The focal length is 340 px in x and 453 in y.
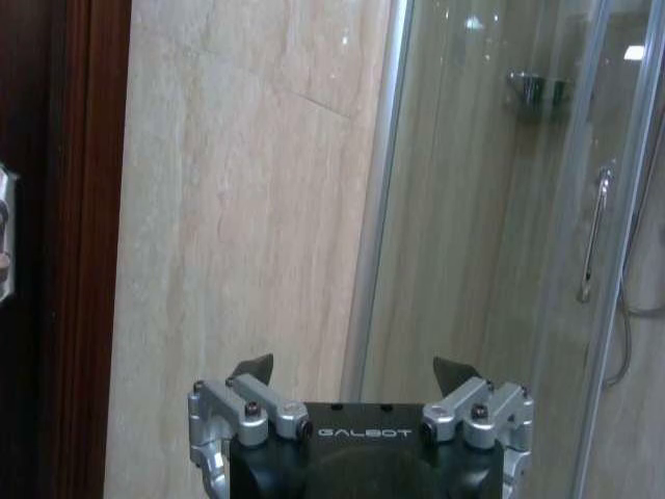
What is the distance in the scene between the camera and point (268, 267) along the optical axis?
63.4 cm

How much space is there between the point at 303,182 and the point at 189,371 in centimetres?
32.7

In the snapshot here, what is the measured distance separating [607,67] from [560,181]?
0.140m

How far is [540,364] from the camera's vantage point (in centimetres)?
56.1

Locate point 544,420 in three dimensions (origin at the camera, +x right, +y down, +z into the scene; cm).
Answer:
(34.2, 20.5, 55.9)

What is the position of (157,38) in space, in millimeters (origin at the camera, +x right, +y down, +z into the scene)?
(-253, -226, 466)

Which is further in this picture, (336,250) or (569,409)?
(336,250)

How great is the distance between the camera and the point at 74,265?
43.0 cm

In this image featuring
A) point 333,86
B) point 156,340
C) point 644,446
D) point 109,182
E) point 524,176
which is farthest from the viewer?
point 644,446

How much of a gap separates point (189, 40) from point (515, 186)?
22.40 inches

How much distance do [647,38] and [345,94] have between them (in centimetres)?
48.8

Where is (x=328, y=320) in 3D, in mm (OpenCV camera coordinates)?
(-22, 109, 751)

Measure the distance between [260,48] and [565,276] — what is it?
57.7 centimetres

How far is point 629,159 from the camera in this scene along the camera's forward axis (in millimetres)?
513

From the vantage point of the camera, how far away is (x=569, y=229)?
1.785 ft

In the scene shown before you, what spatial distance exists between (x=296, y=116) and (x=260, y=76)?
0.087 metres

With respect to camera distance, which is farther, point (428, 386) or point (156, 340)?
point (428, 386)

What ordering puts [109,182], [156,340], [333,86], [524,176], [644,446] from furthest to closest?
[644,446]
[333,86]
[524,176]
[156,340]
[109,182]

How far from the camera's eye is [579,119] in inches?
21.19

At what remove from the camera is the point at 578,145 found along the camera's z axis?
1.772 ft

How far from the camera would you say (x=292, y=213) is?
2.148ft

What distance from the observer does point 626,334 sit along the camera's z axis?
3.658ft

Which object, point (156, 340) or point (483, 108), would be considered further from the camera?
point (483, 108)
